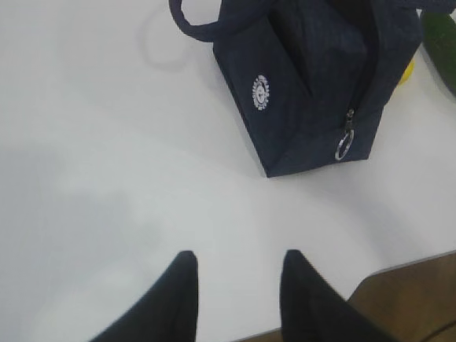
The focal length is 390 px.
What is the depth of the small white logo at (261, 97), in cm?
39.0
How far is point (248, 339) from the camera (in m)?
0.349
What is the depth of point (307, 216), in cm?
41.0
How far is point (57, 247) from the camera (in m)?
0.380
